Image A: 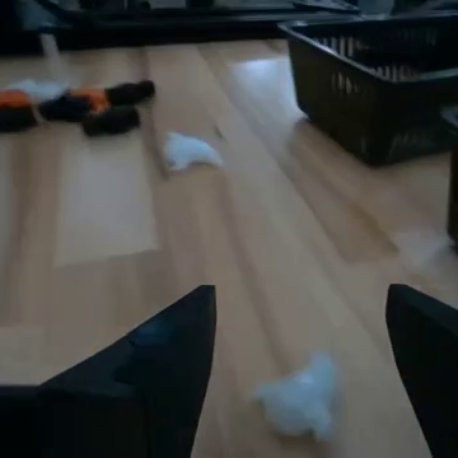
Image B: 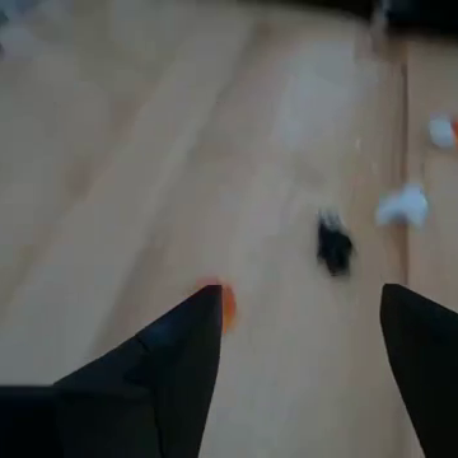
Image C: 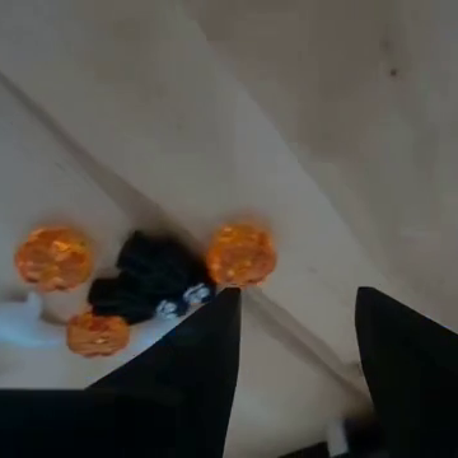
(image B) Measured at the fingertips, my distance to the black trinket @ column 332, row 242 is 11.0 centimeters.
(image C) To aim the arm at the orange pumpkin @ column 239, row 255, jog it 1.8 centimeters left and 0.1 centimeters up.
